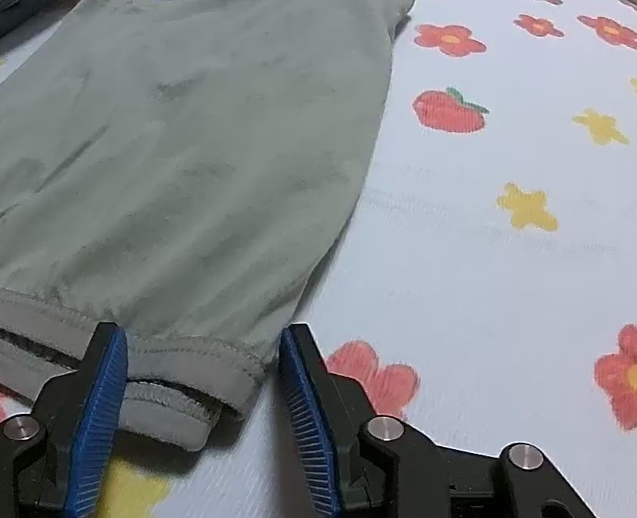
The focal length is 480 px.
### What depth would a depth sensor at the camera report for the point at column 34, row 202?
15.9 centimeters.

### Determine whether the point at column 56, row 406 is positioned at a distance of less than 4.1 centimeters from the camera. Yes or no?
No.

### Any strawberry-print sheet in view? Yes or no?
Yes.

